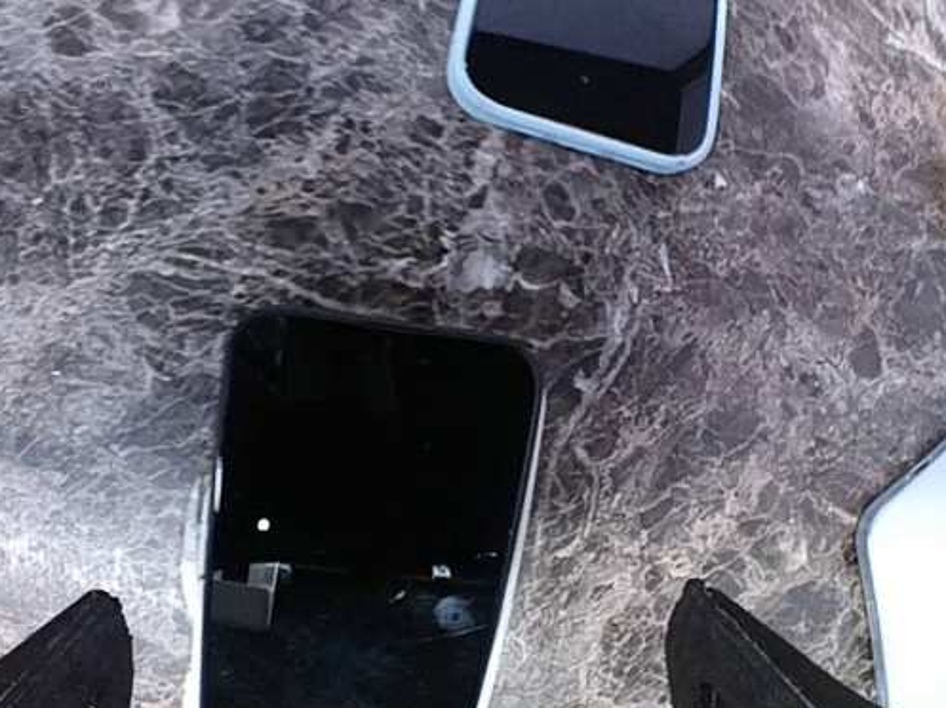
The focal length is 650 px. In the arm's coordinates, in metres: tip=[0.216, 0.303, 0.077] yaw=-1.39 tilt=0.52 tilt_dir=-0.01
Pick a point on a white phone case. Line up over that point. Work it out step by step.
White phone case: pixel (469, 96)
Going straight down, the gripper lands at: (375, 530)
Offset right in the picture ~ 0.023 m
Offset up in the picture ~ 0.107 m
Picture right, in the arm's axes = (cos(yaw), sin(yaw)) = (cos(-1.39), sin(-1.39)) = (0.180, -0.984)
Picture up, in the arm's axes = (-sin(yaw), cos(yaw)) = (0.984, 0.180)
Move = offset right * picture right + offset up * picture up = 0.023 * (0.180, -0.984) + 0.107 * (0.984, 0.180) = (0.109, -0.003) m
Target = tip + move = (0.216, 0.303) + (0.109, -0.003) = (0.325, 0.300) m
Distance to move = sqrt(0.109**2 + (-0.003)**2) = 0.109 m
Lined up before the move (within 0.02 m)? 0.109 >= 0.02, so no
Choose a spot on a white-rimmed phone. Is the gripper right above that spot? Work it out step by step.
White-rimmed phone: pixel (589, 42)
Going straight down, the gripper lands at: (375, 530)
Offset right in the picture ~ 0.056 m
Offset up in the picture ~ 0.125 m
Picture right, in the arm's axes = (cos(yaw), sin(yaw)) = (cos(-1.39), sin(-1.39)) = (0.180, -0.984)
Picture up, in the arm's axes = (-sin(yaw), cos(yaw)) = (0.984, 0.180)
Move = offset right * picture right + offset up * picture up = 0.056 * (0.180, -0.984) + 0.125 * (0.984, 0.180) = (0.133, -0.033) m
Target = tip + move = (0.216, 0.303) + (0.133, -0.033) = (0.349, 0.270) m
Distance to move = sqrt(0.133**2 + (-0.033)**2) = 0.137 m
Lined up (within 0.02 m)? 0.137 >= 0.02, so no
